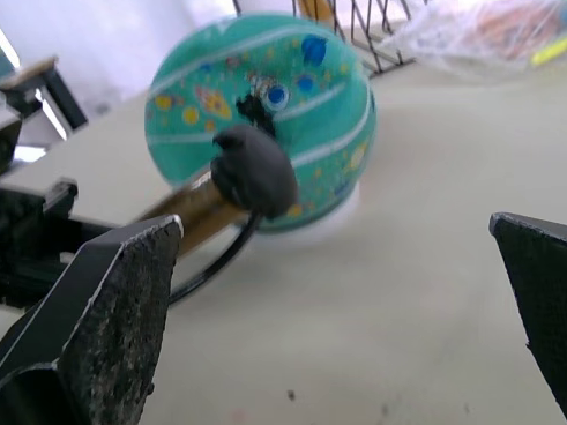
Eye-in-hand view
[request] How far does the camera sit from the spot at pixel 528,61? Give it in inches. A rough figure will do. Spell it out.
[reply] eighteen inches
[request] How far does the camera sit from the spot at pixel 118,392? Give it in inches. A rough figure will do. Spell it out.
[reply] three inches
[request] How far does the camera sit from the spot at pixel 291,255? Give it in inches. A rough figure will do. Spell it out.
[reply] thirteen inches
